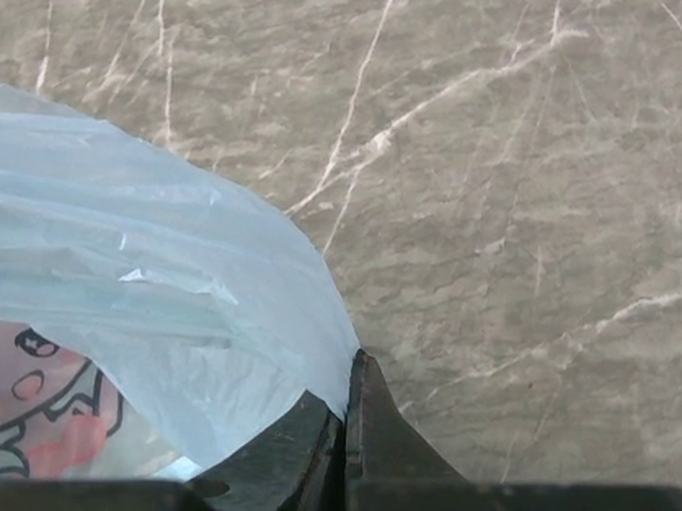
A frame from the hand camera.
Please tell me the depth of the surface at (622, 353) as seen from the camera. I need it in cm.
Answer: approximately 31.6 centimetres
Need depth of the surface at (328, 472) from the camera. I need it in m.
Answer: approximately 0.084 metres
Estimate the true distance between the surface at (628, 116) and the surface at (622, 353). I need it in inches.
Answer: approximately 5.8 inches
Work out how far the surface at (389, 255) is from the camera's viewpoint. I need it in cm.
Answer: approximately 37.2 centimetres
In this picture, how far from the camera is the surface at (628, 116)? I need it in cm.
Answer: approximately 37.7 centimetres
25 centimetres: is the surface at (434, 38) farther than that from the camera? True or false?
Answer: true
